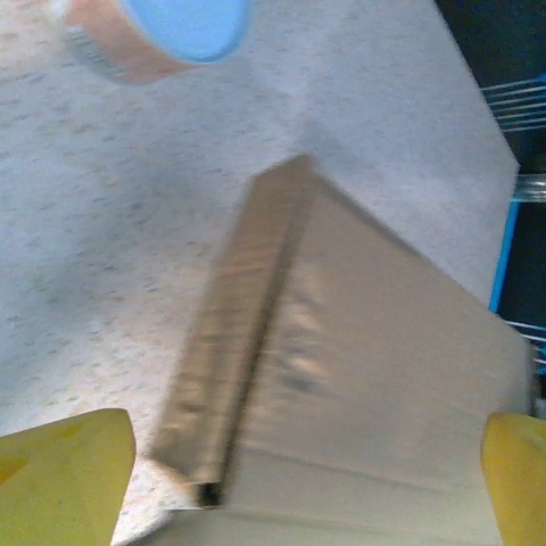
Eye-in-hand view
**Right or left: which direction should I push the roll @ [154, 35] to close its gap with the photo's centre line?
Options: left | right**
right

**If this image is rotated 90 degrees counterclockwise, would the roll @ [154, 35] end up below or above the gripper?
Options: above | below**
below

